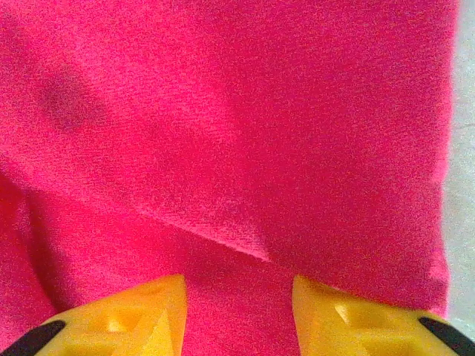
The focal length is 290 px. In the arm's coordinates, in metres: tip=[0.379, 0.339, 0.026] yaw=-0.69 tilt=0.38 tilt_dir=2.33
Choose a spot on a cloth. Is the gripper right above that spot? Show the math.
Cloth: pixel (216, 237)
Spot straight below the gripper: (241, 283)
Offset right in the image ≈ -0.006 m
Offset up in the image ≈ 0.018 m
Image right, in the arm's axes = (cos(yaw), sin(yaw)) = (cos(-0.69), sin(-0.69)) = (0.771, -0.637)
Image up, in the arm's axes = (-sin(yaw), cos(yaw)) = (0.637, 0.771)
Move = offset right × image right + offset up × image up = -0.006 × (0.771, -0.637) + 0.018 × (0.637, 0.771) = (0.007, 0.018) m
New position = tip + move = (0.379, 0.339) + (0.007, 0.018) = (0.386, 0.357) m
Length of the move = √(0.007² + 0.018²) = 0.019 m
Lined up (within 0.02 m)? 0.019 < 0.02, so yes
